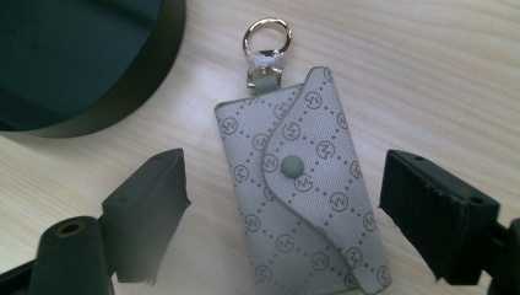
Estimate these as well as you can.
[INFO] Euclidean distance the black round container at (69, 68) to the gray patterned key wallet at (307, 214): 6 inches.
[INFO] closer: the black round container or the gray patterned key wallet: The gray patterned key wallet.
